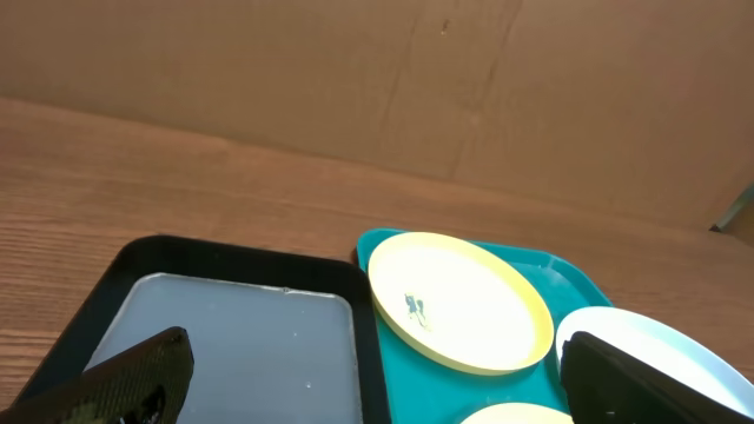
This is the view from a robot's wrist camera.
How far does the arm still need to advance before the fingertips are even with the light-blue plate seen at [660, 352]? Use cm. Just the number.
21.0

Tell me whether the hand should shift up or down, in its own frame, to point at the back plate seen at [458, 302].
down

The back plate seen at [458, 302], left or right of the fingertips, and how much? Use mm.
81 to the right

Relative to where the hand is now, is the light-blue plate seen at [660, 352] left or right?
right

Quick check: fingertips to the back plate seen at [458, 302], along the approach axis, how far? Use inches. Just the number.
9.3

